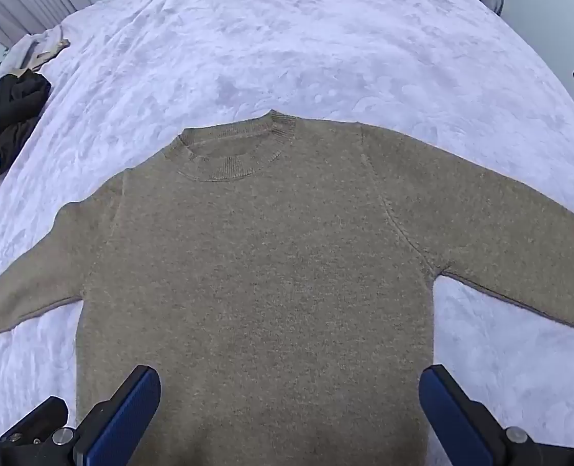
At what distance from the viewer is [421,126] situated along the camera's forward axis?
1.191 feet

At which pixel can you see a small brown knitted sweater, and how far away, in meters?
[255,289], 0.308 meters

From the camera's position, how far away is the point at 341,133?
14.68 inches

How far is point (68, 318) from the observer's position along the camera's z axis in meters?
0.351

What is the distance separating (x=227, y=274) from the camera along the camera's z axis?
12.57 inches

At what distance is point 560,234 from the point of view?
0.268m

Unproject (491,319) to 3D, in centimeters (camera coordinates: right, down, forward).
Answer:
(21.1, 8.1, 26.7)

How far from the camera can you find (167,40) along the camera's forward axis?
54.3 centimetres

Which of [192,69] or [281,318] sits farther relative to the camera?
[192,69]

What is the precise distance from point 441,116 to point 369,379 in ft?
1.089

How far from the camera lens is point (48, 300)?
1.195 feet

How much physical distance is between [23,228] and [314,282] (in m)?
0.540

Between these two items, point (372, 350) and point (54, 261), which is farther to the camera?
point (54, 261)

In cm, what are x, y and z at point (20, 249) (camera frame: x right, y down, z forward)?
(-48.7, 0.8, 42.7)

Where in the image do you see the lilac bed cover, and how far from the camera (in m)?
(322,43), 0.445 m

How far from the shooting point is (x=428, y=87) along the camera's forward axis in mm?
380

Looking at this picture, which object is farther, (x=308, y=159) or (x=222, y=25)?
(x=222, y=25)

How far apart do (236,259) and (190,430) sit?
0.604 ft

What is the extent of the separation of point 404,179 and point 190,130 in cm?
28.2
